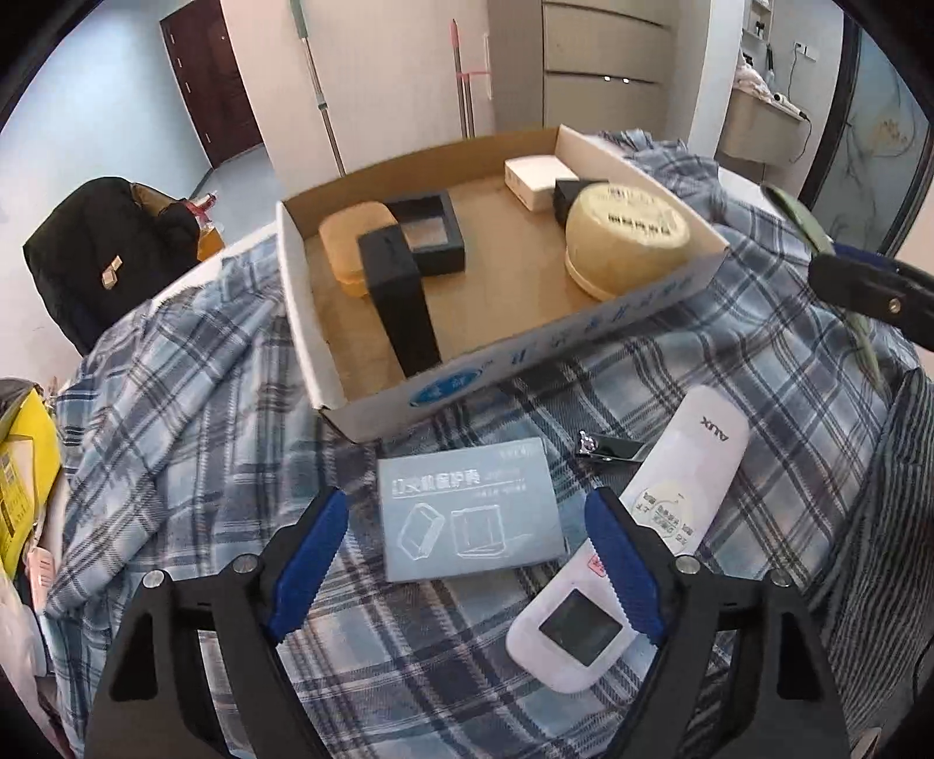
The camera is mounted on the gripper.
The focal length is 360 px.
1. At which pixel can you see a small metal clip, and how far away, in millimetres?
<607, 450>, 143 mm
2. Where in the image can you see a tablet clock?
I can't find the tablet clock in this picture.
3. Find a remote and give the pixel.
<673, 487>
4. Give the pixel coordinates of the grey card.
<467, 514>
